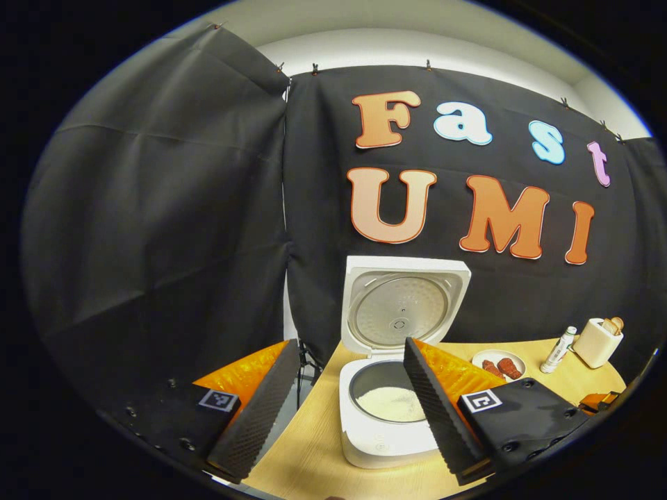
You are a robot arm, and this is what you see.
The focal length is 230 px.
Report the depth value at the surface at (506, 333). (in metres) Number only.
0.645

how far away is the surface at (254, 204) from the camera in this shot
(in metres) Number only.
0.767

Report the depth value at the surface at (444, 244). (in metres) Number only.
0.726

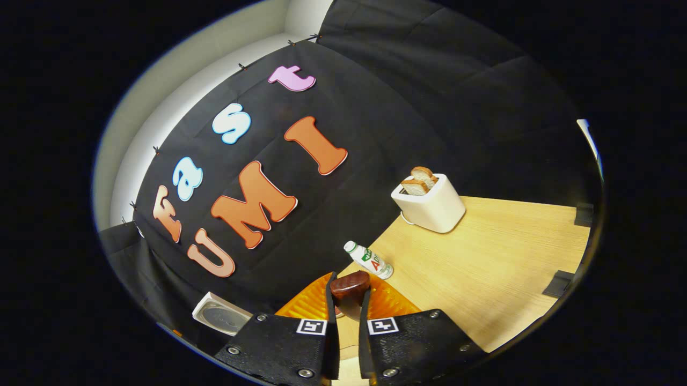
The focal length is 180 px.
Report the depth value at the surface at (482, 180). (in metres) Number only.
0.689

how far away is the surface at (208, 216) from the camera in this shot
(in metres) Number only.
0.647

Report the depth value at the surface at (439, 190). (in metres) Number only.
0.369

